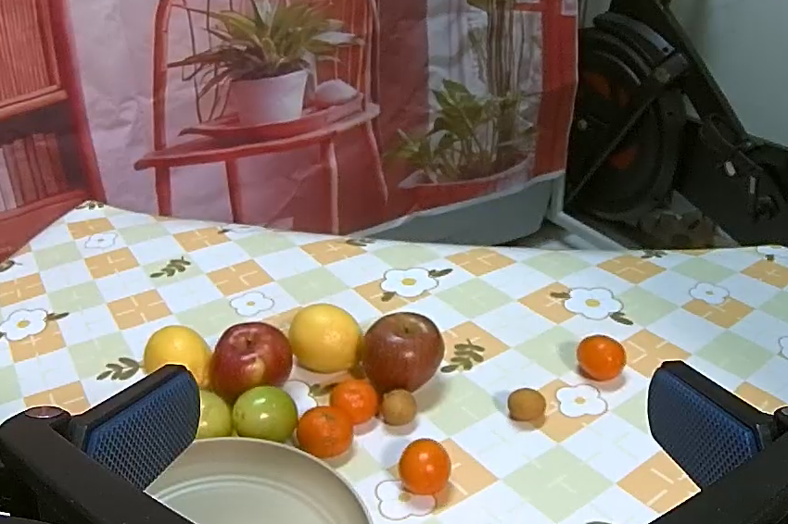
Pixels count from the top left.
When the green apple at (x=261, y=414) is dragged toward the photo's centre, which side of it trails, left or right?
Left.
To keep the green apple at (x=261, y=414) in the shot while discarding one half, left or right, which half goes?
Right.
